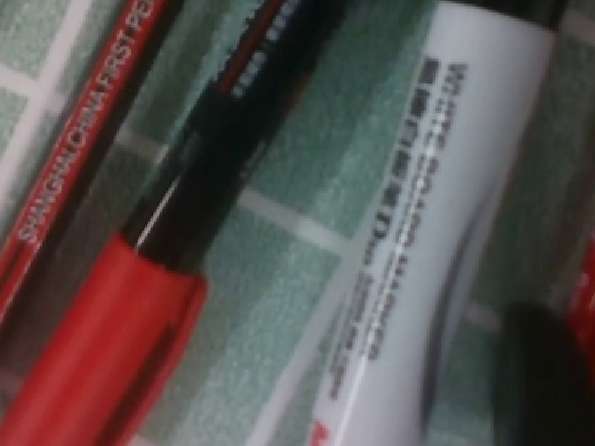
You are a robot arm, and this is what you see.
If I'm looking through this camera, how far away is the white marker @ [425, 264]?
The white marker @ [425, 264] sits about 0.101m away.

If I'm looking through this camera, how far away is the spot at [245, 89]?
The spot at [245, 89] sits about 0.108m away.

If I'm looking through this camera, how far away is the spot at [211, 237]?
The spot at [211, 237] sits about 0.115m away.

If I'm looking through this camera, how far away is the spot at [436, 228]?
The spot at [436, 228] sits about 0.100m away.

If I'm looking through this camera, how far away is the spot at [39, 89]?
The spot at [39, 89] sits about 0.122m away.

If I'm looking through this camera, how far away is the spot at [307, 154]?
The spot at [307, 154] sits about 0.120m away.

